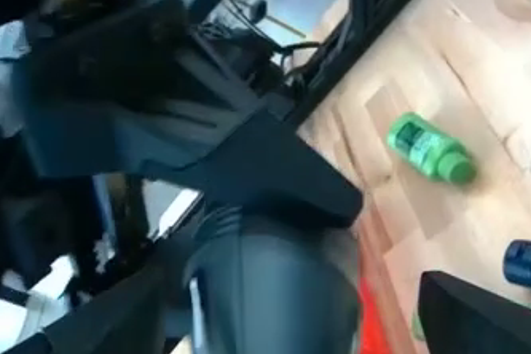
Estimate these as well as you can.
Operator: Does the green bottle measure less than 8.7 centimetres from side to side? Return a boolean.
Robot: true
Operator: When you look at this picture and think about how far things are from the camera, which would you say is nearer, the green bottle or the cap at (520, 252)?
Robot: the cap
